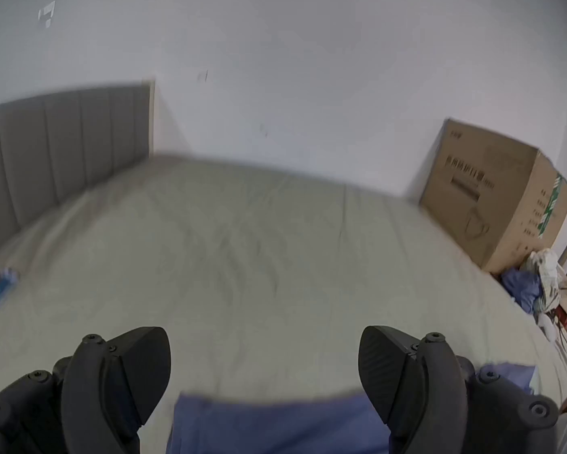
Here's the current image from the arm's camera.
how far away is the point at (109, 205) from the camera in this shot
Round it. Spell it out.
twenty-one inches
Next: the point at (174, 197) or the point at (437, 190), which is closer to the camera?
the point at (174, 197)
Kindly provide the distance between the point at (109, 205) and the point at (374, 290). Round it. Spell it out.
twenty-nine inches
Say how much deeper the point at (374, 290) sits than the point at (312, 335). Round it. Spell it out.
five inches
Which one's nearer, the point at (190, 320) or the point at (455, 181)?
the point at (190, 320)
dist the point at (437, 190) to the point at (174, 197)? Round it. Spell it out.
forty-eight inches
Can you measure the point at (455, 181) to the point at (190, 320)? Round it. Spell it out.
forty-six inches
